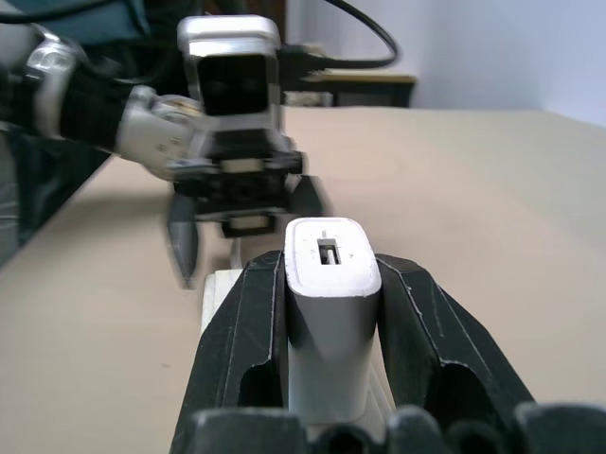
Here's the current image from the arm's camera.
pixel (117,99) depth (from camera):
26.0 cm
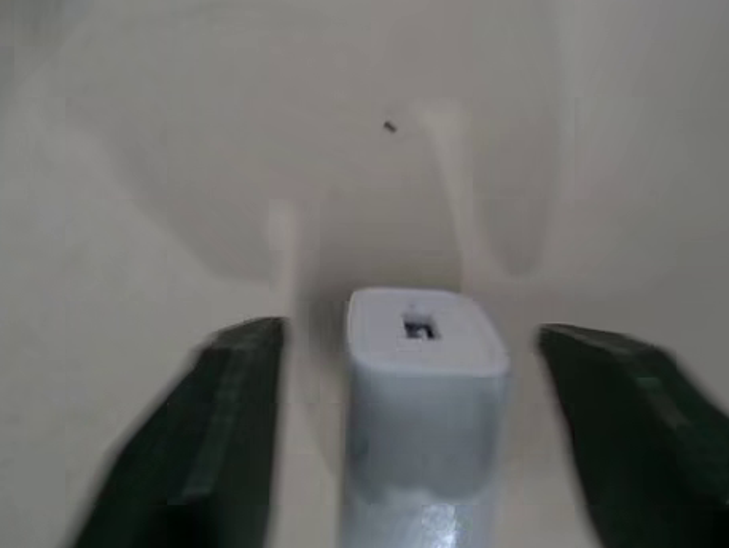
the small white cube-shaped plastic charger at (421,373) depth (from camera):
9.2 cm
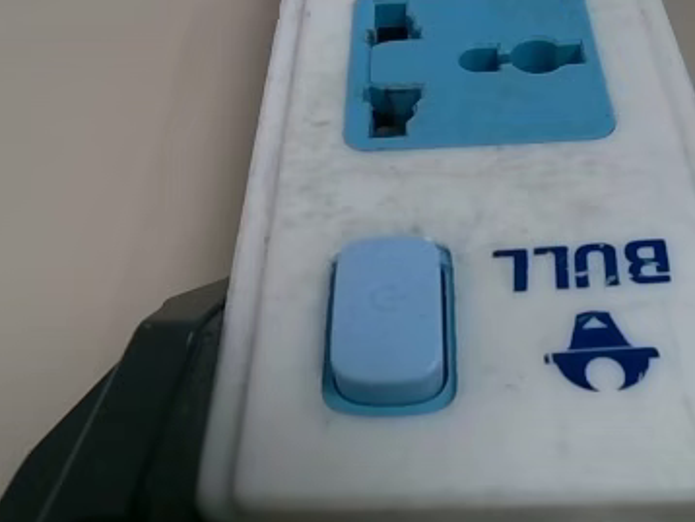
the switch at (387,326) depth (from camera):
7.2 cm
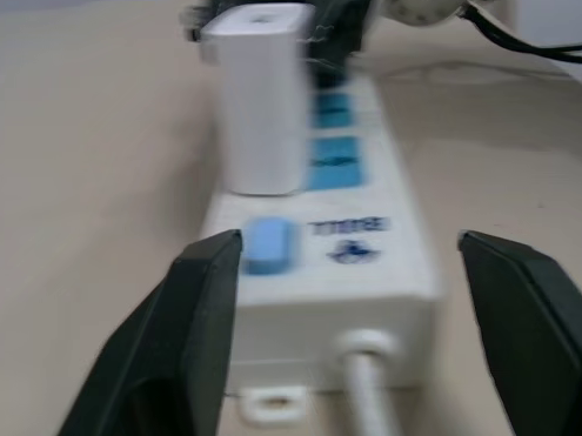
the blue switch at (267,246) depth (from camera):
11.3 cm
